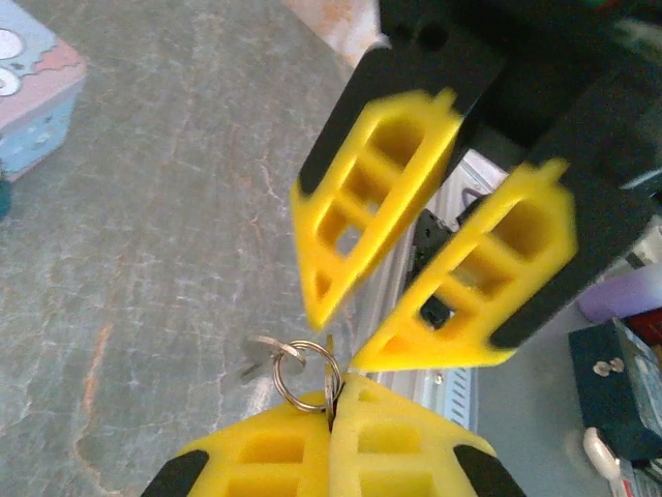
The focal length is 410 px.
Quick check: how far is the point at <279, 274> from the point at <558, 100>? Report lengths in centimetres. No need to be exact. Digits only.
30
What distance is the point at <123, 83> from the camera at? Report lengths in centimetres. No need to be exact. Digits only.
36
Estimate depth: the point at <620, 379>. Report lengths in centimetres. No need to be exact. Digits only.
57
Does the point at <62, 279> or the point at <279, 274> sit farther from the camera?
point at <279, 274>
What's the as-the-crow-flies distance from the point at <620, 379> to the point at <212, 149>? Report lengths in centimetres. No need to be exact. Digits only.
62
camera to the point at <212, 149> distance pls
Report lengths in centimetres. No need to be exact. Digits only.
39
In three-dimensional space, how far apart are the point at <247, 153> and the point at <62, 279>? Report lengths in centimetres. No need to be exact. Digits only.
21
